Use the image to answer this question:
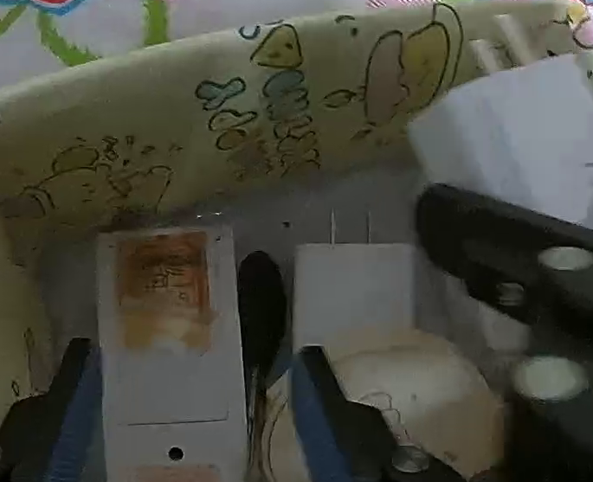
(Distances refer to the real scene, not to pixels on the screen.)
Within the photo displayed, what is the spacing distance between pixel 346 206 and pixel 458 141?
98 mm

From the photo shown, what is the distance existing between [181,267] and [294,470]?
0.072m

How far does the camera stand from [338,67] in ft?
0.413

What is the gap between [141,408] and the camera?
0.149 metres

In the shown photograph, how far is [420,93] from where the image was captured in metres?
0.149

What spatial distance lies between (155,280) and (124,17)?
128mm

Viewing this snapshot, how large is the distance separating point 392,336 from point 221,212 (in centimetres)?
7.2

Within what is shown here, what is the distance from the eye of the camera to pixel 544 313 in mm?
74

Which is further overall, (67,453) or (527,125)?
(527,125)

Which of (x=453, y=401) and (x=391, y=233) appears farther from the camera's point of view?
(x=391, y=233)

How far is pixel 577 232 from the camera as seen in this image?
82 mm

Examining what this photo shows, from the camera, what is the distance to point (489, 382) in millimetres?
161

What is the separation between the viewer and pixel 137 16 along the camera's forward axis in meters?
0.213

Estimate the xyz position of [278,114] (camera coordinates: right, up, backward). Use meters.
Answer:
(-0.004, 0.033, -0.135)

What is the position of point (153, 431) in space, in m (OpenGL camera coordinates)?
(-0.041, -0.057, -0.148)

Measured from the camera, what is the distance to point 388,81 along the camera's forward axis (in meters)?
0.138

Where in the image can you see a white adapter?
[358,297]

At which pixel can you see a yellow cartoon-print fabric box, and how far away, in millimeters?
(185, 106), 114 millimeters

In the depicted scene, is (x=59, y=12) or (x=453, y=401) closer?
(x=453, y=401)
